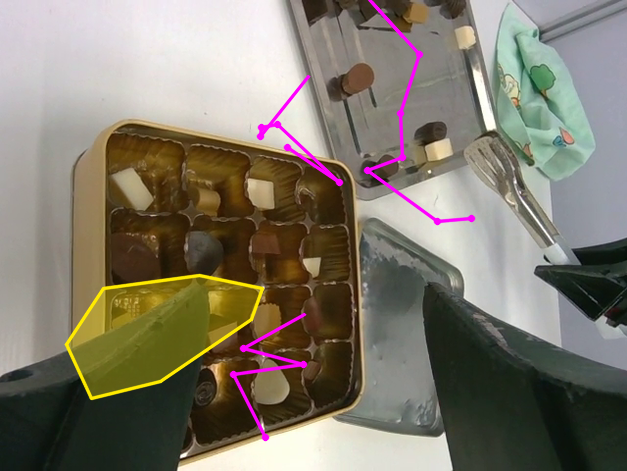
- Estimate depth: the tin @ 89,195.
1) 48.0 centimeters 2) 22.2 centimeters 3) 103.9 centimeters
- 2) 22.2 centimeters
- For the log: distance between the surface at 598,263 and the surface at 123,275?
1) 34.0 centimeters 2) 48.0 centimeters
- 2) 48.0 centimeters
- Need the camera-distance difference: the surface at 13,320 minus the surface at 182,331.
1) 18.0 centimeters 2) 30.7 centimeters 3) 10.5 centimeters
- 3) 10.5 centimeters
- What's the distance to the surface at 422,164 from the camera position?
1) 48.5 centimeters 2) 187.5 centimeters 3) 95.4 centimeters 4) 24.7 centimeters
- 1) 48.5 centimeters
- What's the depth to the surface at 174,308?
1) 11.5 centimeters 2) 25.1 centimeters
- 1) 11.5 centimeters
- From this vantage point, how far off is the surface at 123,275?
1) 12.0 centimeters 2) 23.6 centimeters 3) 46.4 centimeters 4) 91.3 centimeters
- 2) 23.6 centimeters
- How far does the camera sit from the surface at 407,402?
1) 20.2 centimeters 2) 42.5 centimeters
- 2) 42.5 centimeters
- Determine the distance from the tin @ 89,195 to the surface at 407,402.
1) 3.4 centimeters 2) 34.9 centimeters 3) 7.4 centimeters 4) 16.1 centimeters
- 2) 34.9 centimeters
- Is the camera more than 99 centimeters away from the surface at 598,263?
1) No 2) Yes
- 1) No
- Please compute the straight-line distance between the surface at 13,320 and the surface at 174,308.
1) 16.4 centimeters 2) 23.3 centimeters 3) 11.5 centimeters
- 1) 16.4 centimeters
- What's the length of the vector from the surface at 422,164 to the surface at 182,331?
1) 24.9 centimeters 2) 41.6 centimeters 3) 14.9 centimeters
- 2) 41.6 centimeters
